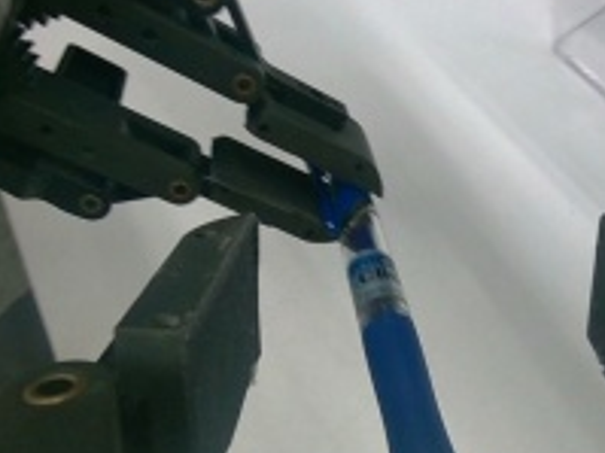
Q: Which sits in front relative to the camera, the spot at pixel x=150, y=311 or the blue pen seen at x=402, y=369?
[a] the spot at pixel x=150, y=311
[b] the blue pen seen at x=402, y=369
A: a
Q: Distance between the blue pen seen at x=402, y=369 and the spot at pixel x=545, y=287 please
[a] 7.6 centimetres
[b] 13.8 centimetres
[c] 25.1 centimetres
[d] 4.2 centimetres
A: b
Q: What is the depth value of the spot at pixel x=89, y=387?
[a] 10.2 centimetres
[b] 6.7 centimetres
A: b
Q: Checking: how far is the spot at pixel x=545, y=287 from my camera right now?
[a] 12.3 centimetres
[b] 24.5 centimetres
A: b
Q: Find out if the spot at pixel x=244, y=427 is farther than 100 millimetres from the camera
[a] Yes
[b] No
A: a
